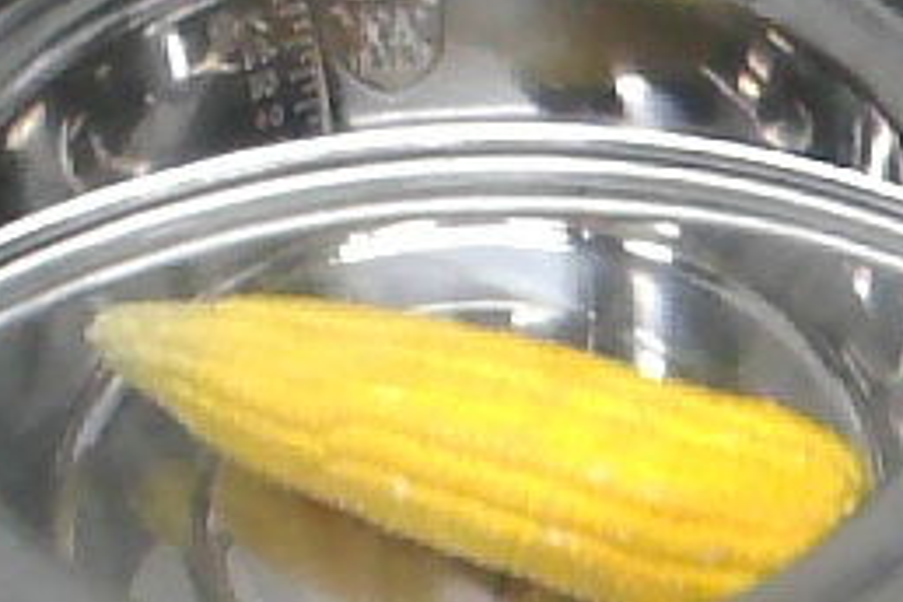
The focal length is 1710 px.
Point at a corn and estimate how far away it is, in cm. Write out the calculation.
Position in the image: (579, 474)
Edge pixels: (441, 546), (499, 333)
Apparent span = sqrt((499 - 441)^2 + (546 - 333)^2) = 221 px
Physical span ≈ 4.5 cm
Distance = focal length * physical span / apparent span = 1710 * 4.5 / 221 = 34.8 cm
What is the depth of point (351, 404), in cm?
34.0
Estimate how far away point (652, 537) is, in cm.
32.9
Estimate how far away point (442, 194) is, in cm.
23.1
